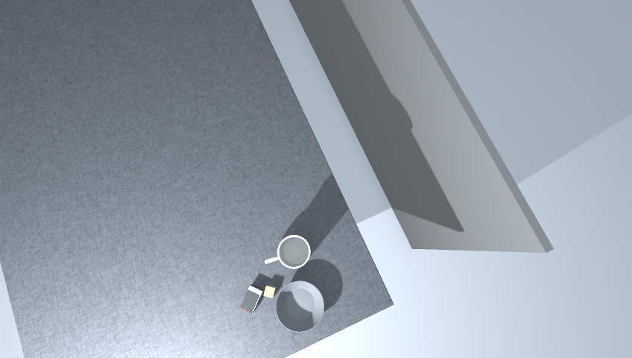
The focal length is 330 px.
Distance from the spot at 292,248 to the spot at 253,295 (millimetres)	142
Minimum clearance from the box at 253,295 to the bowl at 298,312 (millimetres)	40
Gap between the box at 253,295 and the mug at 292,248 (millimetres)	67
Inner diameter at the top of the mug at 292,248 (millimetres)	65
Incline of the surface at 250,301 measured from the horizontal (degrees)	0
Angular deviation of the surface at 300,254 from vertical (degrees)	90
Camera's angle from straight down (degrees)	12
